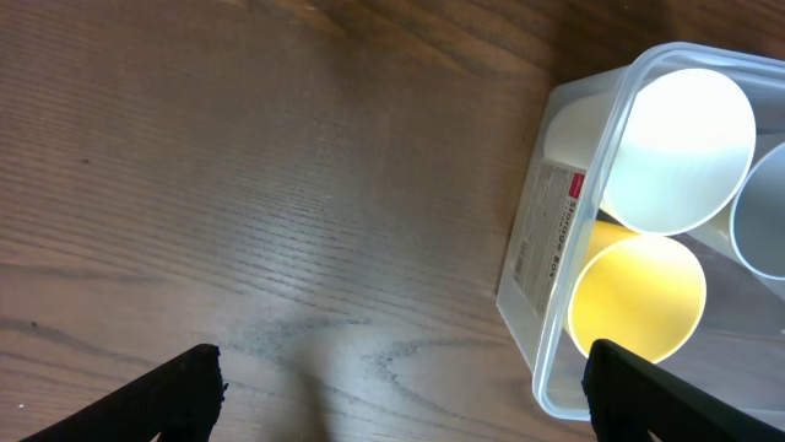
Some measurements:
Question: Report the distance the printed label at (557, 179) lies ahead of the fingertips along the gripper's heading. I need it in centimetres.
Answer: 13.7 cm.

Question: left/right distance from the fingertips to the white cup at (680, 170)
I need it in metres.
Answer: 0.141 m right.

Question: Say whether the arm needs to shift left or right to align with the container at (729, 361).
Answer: Right.

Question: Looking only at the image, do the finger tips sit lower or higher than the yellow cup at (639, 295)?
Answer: Lower.

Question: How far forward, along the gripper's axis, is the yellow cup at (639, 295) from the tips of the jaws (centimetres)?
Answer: 12.5 cm.

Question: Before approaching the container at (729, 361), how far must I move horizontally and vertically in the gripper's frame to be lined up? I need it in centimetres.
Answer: 28.3 cm right / 18.1 cm down.

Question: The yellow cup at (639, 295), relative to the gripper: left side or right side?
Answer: Right.

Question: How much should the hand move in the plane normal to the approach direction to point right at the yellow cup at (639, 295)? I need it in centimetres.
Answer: 14.8 cm right / 7.3 cm down.

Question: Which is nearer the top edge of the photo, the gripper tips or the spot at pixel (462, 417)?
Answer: The gripper tips.

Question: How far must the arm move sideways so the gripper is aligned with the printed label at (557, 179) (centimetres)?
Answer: 9.0 cm right.

